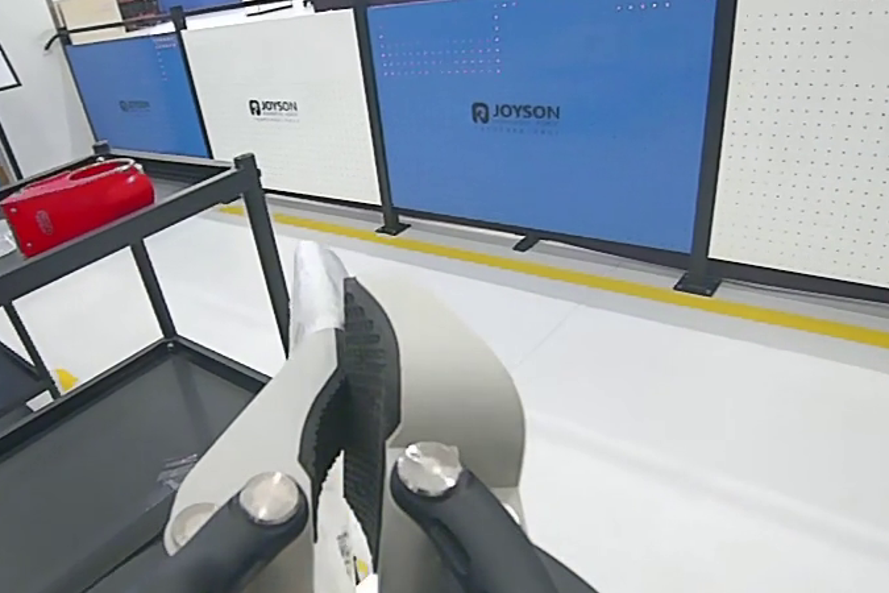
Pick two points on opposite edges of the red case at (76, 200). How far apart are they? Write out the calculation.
Actual span ≈ 13.7 cm
Edge pixels: (11, 229), (142, 172)
Apparent span = √((142 - 11)² + (229 - 172)²) = 143 px
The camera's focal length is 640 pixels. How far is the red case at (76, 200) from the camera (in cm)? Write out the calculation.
Distance from the camera = focal length × actual span / apparent span = 640 × 13.7 / 143 = 61.3 cm
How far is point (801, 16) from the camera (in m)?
1.744
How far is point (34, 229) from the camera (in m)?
0.629
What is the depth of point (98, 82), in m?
3.904
